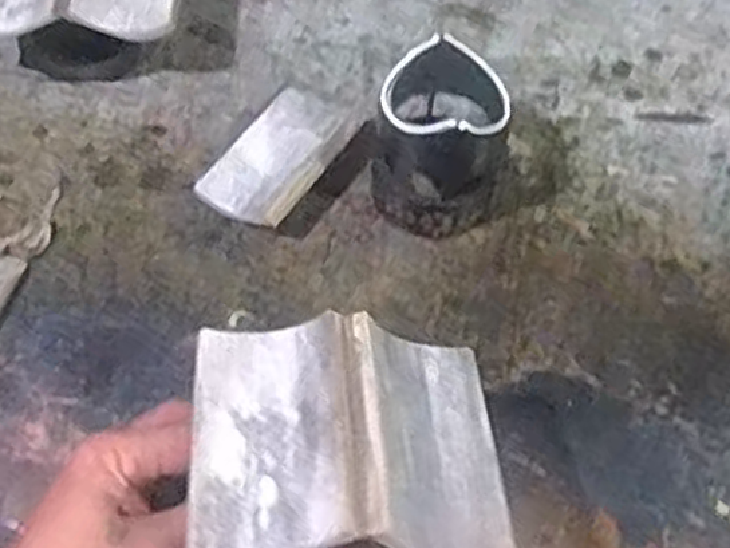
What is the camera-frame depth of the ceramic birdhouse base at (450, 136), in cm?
54.8
